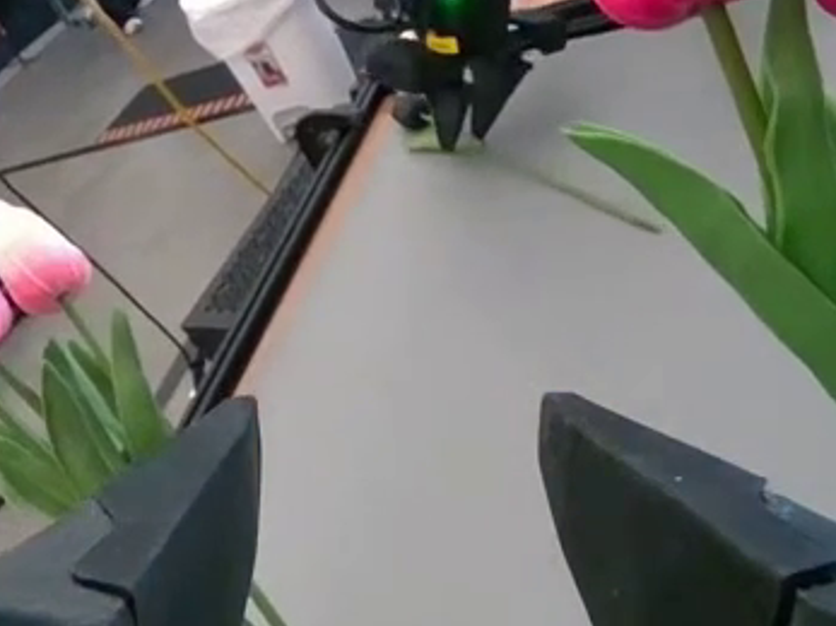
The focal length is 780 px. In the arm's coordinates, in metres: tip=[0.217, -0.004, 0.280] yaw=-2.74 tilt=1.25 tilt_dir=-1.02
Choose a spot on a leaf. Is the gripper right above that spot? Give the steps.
Leaf: at (832, 343)
Spot straight below the gripper: below the picture
Offset right in the picture: about 0.080 m
Offset up in the picture: about 0.054 m
Picture right, in the arm's axes = (cos(yaw), sin(yaw)) = (cos(-2.74), sin(-2.74)) = (-0.920, -0.391)
Picture up, in the arm's axes = (-sin(yaw), cos(yaw)) = (0.391, -0.920)
Move = offset right * picture right + offset up * picture up = 0.080 * (-0.920, -0.391) + 0.054 * (0.391, -0.920) = (-0.052, -0.081) m
New position = tip + move = (0.217, -0.004) + (-0.052, -0.081) = (0.165, -0.085) m
Distance to move = sqrt((-0.052)^2 + (-0.081)^2) = 0.096 m
Lined up (within 0.02 m)? 0.096 >= 0.02, so no
